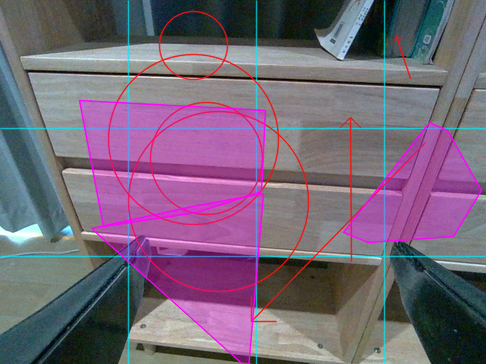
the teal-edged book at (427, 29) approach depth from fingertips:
0.37 m
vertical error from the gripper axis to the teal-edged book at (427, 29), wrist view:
up: 0.05 m
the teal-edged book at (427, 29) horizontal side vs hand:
right
